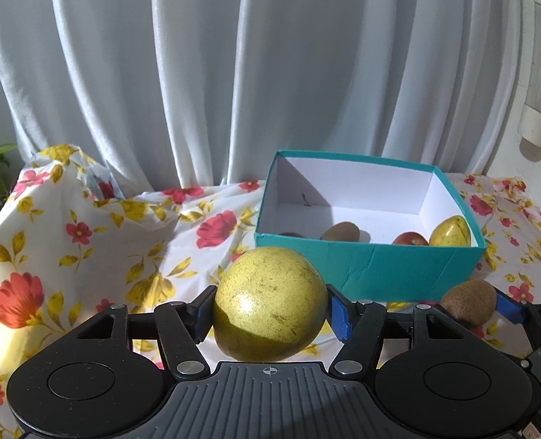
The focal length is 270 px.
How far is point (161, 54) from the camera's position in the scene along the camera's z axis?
0.323 m

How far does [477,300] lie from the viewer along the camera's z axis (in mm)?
165

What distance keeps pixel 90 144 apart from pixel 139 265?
271mm

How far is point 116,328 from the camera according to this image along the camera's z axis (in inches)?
2.86

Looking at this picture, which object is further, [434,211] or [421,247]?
[434,211]

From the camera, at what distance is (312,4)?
13.12 inches

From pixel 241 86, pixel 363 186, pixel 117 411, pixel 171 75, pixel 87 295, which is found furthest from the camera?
pixel 363 186

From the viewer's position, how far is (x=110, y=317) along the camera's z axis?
0.262ft

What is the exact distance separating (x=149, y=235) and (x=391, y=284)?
369 mm

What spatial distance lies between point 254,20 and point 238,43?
1.79 inches

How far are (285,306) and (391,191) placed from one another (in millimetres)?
405

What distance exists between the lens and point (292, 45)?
0.377 m

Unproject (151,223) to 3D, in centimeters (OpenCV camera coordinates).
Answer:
(-19.6, 0.6, 41.1)

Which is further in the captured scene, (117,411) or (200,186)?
(200,186)

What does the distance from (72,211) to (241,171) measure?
12.62 inches

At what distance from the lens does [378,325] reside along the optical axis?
0.079 m

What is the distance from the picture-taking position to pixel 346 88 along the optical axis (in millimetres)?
457

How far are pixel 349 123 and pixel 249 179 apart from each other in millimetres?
236

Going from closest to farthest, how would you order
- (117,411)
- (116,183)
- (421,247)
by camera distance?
(117,411) < (421,247) < (116,183)

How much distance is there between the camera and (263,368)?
6.3 centimetres

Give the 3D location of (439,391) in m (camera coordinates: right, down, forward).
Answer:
(0.042, 0.042, 0.046)

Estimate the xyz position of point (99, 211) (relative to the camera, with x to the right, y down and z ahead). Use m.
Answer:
(-0.269, -0.014, 0.362)
